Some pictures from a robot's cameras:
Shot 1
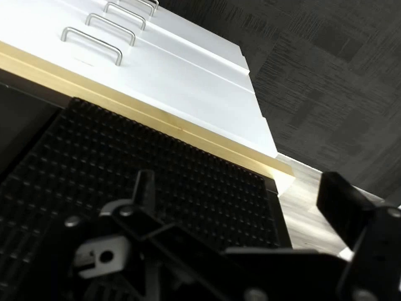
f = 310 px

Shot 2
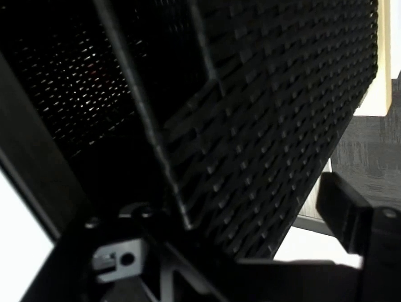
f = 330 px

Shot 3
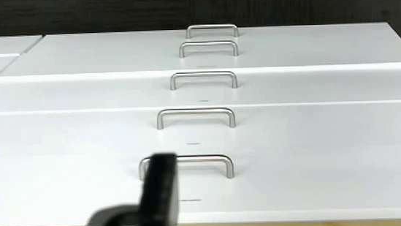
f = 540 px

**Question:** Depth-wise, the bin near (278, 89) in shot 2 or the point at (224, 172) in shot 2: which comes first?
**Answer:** the point at (224, 172) in shot 2

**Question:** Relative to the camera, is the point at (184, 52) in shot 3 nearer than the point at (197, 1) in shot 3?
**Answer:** yep

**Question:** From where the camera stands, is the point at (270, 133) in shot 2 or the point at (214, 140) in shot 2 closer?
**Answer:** the point at (214, 140) in shot 2

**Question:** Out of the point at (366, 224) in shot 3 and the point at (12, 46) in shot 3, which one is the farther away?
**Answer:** the point at (12, 46) in shot 3

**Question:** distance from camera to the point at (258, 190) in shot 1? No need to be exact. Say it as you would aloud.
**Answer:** forty-six centimetres

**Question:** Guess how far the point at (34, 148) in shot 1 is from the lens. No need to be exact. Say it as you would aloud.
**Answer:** thirty-two centimetres

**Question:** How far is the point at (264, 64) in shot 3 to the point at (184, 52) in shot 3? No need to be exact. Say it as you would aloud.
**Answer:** eighteen centimetres

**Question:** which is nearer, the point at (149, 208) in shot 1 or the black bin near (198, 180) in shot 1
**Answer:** the point at (149, 208) in shot 1

